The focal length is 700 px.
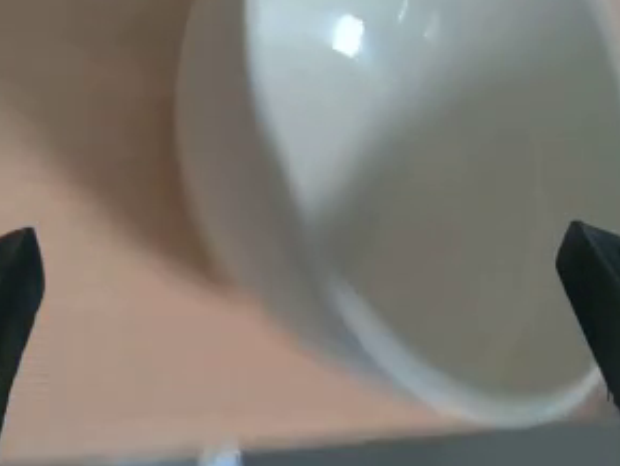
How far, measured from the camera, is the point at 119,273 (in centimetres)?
16.1

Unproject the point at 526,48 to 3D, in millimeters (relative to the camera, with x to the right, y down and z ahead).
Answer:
(65, -56, 223)

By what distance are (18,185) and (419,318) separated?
11.4cm

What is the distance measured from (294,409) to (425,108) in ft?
0.34

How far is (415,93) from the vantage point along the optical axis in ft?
0.76

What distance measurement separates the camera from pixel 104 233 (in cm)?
16.1

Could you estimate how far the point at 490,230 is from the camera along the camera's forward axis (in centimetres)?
22.1

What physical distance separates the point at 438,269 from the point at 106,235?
10.3 cm

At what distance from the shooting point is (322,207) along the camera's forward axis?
211mm

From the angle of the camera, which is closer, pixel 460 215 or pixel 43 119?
pixel 43 119

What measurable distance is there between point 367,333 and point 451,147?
11.4 cm

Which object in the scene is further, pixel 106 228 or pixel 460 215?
pixel 460 215

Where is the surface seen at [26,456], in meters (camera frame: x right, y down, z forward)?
(-0.059, 0.046, 0.139)

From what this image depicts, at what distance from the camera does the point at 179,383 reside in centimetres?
16.6

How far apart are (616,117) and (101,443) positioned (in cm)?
17.2

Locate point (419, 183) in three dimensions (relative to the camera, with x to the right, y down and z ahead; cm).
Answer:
(3.5, -1.5, 23.0)

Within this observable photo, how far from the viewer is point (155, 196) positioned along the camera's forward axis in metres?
0.17

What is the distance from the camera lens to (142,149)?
174 mm

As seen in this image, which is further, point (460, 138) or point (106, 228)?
point (460, 138)

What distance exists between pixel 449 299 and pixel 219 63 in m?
0.10

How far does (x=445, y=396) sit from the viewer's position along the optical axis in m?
0.14
